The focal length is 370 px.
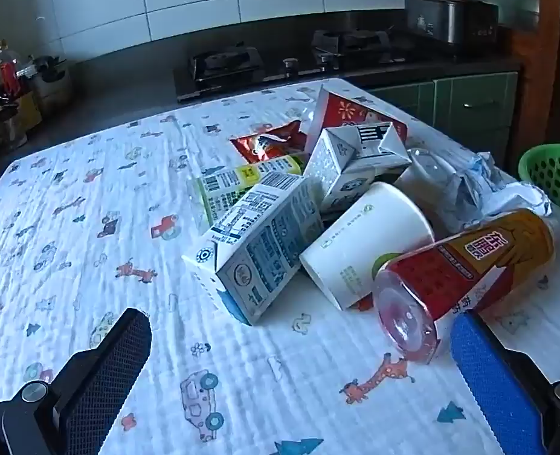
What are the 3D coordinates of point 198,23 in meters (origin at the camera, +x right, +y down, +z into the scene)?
(-0.296, -0.708, 1.147)

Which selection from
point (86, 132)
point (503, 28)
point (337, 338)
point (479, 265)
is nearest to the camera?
point (479, 265)

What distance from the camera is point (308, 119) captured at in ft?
2.008

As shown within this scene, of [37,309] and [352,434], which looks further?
[37,309]

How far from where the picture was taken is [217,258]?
0.812 feet

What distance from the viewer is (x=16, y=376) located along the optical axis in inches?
9.74

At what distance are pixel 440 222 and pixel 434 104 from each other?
0.785m

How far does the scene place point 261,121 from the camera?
62.1 cm

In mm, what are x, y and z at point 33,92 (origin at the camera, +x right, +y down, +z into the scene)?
(-720, -376, 853)

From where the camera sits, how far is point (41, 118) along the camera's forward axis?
0.923 metres

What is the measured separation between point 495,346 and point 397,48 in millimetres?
1249

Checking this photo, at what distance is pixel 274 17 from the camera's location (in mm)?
1207

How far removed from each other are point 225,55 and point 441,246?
0.977 m

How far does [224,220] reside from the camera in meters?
0.273

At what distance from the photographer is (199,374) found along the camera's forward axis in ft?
0.814

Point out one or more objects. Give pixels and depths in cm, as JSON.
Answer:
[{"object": "white paper cup", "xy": [368, 241], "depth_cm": 25.1}, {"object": "white cartoon-print cloth", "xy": [238, 422], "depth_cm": 21.5}]

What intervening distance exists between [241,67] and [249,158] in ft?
2.221

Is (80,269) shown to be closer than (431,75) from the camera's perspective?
Yes
